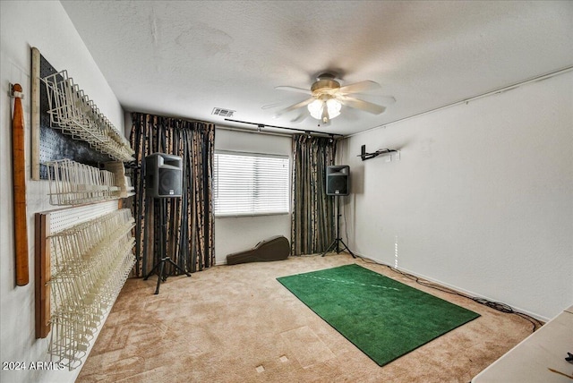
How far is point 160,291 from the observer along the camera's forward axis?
115 inches

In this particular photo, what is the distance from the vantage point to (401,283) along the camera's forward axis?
10.6 ft

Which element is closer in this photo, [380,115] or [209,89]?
[209,89]

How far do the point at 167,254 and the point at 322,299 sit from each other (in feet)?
7.67

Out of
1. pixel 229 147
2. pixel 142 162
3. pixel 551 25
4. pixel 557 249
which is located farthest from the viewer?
pixel 229 147

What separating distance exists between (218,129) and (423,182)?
3.29 m

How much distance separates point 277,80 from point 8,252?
7.20 feet

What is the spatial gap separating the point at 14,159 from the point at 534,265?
3.91 meters

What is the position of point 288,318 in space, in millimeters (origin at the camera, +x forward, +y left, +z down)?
(2346, -22, 1252)

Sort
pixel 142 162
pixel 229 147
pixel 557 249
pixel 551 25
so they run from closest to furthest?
pixel 551 25 < pixel 557 249 < pixel 142 162 < pixel 229 147

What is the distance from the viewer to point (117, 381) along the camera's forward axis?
156 centimetres

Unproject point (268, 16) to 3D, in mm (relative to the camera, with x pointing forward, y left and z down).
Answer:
(1485, 115, -1095)

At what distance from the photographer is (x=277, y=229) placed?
4.55 m

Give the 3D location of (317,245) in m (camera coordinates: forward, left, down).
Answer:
(4.80, -0.62, 1.10)

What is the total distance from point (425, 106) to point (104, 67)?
3.57 metres

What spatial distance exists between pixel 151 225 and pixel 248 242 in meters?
1.57

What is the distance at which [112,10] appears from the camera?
1437 mm

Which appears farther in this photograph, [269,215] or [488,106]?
[269,215]

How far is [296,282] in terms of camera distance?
325 centimetres

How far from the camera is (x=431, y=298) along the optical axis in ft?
9.08

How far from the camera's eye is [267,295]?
2842 millimetres

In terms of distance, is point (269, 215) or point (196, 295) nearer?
point (196, 295)

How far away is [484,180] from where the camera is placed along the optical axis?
108 inches
